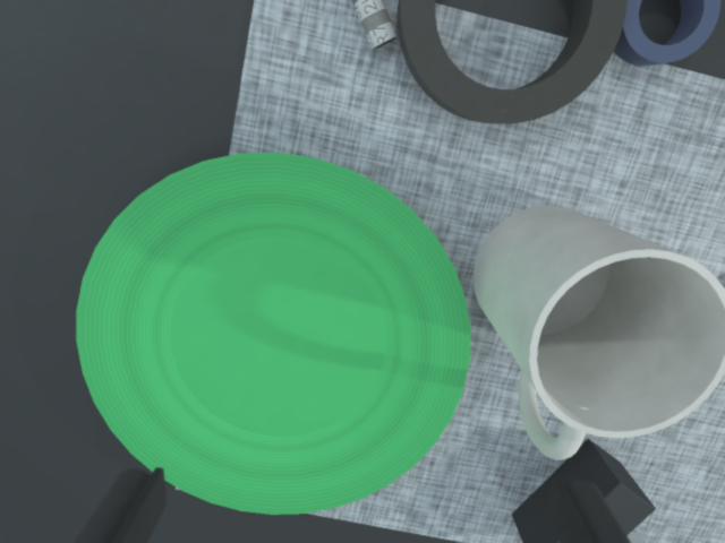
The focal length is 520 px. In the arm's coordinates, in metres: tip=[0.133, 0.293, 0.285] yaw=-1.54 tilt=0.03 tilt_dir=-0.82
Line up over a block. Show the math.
Block: at (603, 476)
Where the gripper would land: (356, 257)
Error right in the image ≈ 0.151 m
Error up in the image ≈ -0.128 m
Image right, in the arm's axes = (cos(yaw), sin(yaw)) = (cos(-1.54), sin(-1.54)) = (0.031, -1.000)
Image up, in the arm's axes = (-sin(yaw), cos(yaw)) = (1.000, 0.031)
Move = error right * image right + error up * image up = 0.151 * (0.031, -1.000) + (-0.128) * (1.000, 0.031) = (-0.123, -0.155) m
New position = tip + move = (0.133, 0.293) + (-0.123, -0.155) = (0.010, 0.138) m
Distance to move = sqrt((-0.123)^2 + (-0.155)^2) = 0.198 m
Already lined up (within 0.02 m)? 0.198 >= 0.02, so no
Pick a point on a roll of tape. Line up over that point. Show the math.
Roll of tape: at (510, 105)
Where the gripper would land: (356, 257)
Error right in the image ≈ 0.076 m
Error up in the image ≈ 0.086 m
Image right, in the arm's axes = (cos(yaw), sin(yaw)) = (cos(-1.54), sin(-1.54)) = (0.031, -1.000)
Image up, in the arm's axes = (-sin(yaw), cos(yaw)) = (1.000, 0.031)
Move = error right * image right + error up * image up = 0.076 * (0.031, -1.000) + 0.086 * (1.000, 0.031) = (0.088, -0.073) m
New position = tip + move = (0.133, 0.293) + (0.088, -0.073) = (0.221, 0.220) m
Distance to move = sqrt(0.088^2 + (-0.073)^2) = 0.114 m
Already lined up (within 0.02 m)? 0.114 >= 0.02, so no
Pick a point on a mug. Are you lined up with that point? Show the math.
Mug: at (603, 329)
Where the gripper would land: (356, 257)
Error right in the image ≈ 0.140 m
Error up in the image ≈ -0.034 m
Image right, in the arm's axes = (cos(yaw), sin(yaw)) = (cos(-1.54), sin(-1.54)) = (0.031, -1.000)
Image up, in the arm's axes = (-sin(yaw), cos(yaw)) = (1.000, 0.031)
Move = error right * image right + error up * image up = 0.140 * (0.031, -1.000) + (-0.034) * (1.000, 0.031) = (-0.030, -0.141) m
New position = tip + move = (0.133, 0.293) + (-0.030, -0.141) = (0.103, 0.152) m
Distance to move = sqrt((-0.030)^2 + (-0.141)^2) = 0.144 m
Lined up (within 0.02 m)? 0.144 >= 0.02, so no
